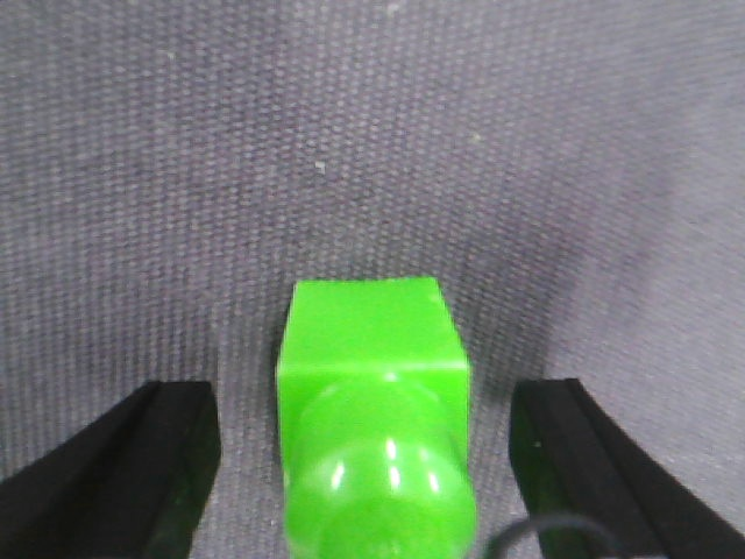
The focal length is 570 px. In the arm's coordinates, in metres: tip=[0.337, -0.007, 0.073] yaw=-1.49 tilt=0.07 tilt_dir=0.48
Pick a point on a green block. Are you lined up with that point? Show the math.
Green block: at (367, 332)
Where the gripper would land: (358, 379)
Error right in the image ≈ 0.001 m
Error up in the image ≈ 0.022 m
Image right, in the arm's axes = (cos(yaw), sin(yaw)) = (cos(-1.49), sin(-1.49)) = (0.081, -0.997)
Image up, in the arm's axes = (-sin(yaw), cos(yaw)) = (0.997, 0.081)
Move = error right × image right + error up × image up = 0.001 × (0.081, -0.997) + 0.022 × (0.997, 0.081) = (0.022, 0.001) m
Target = tip + move = (0.337, -0.007) + (0.022, 0.001) = (0.359, -0.006) m
Distance to move = √(0.022² + 0.001²) = 0.022 m
Lined up (within 0.02 m)? 0.022 ≥ 0.02, so no
